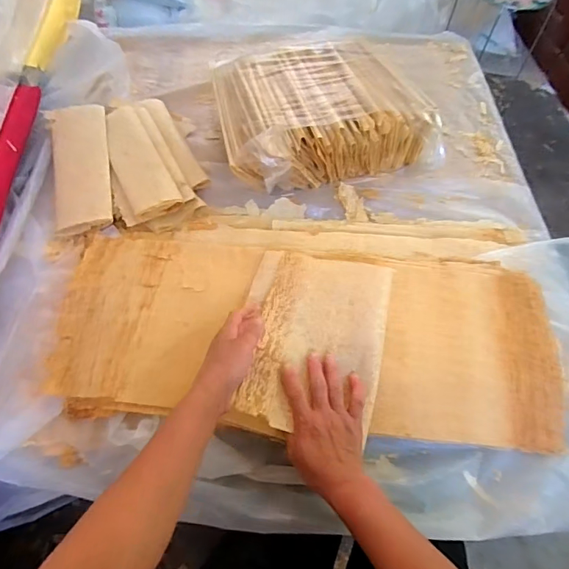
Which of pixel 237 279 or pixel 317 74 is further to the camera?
pixel 317 74

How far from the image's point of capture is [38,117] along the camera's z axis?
0.80 metres

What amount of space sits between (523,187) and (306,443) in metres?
0.66

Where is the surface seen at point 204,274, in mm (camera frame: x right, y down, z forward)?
(-123, -15, 670)

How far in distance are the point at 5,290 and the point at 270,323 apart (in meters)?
0.42

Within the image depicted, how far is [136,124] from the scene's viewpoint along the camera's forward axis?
816 mm

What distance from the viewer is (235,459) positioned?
55.6 cm

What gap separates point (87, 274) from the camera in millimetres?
641

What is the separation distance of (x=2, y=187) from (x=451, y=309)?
0.72 meters

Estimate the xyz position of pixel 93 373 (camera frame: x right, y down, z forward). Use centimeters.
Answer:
(-25.4, 11.9, 57.8)

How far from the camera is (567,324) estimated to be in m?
0.67

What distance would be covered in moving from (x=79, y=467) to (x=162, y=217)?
1.304 feet

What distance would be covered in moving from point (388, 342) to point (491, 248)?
26.7 centimetres

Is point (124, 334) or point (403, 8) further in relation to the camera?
point (403, 8)

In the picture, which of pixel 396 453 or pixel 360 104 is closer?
pixel 396 453

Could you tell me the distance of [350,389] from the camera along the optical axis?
0.57 m

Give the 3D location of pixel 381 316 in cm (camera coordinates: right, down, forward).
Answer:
(13.6, 4.5, 60.4)

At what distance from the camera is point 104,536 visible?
0.36m

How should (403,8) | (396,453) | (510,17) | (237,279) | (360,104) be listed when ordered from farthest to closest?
(510,17) → (403,8) → (360,104) → (237,279) → (396,453)

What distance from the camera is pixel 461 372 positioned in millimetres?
605

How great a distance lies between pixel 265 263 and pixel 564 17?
174.6cm

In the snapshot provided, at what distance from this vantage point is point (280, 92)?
2.617ft

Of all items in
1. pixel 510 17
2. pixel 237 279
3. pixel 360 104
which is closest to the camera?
pixel 237 279
